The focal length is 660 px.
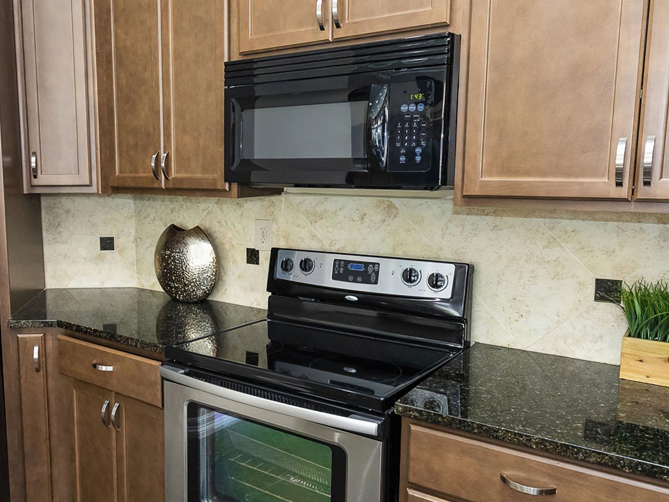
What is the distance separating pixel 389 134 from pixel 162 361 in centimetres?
97

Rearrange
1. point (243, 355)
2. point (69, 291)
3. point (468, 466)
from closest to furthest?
point (468, 466)
point (243, 355)
point (69, 291)

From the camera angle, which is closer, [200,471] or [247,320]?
[200,471]

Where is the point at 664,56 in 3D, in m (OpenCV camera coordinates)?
(0.69, -0.42, 1.54)

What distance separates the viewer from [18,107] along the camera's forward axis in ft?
7.95

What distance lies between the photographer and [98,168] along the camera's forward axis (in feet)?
8.34

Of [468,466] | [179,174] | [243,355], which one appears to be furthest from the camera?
[179,174]

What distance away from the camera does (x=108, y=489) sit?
2307 mm

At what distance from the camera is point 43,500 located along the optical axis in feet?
8.04

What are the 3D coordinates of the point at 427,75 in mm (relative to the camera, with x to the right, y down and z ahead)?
(229, -447, 1750)

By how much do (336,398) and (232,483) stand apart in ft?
1.68

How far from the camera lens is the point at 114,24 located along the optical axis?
239 centimetres

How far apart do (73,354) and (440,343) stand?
1.28 m

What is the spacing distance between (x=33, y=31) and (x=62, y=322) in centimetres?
113

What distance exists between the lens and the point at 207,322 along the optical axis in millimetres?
2331

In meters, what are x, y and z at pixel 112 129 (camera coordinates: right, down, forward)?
(-0.86, -0.47, 2.47)

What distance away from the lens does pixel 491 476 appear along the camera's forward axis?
1520 millimetres

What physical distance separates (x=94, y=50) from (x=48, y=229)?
82 centimetres

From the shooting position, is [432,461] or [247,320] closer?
[432,461]

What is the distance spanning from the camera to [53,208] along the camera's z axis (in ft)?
9.12

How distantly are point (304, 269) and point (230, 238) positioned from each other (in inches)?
17.5

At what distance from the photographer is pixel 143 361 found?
209 cm

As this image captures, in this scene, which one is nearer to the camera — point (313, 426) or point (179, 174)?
point (313, 426)
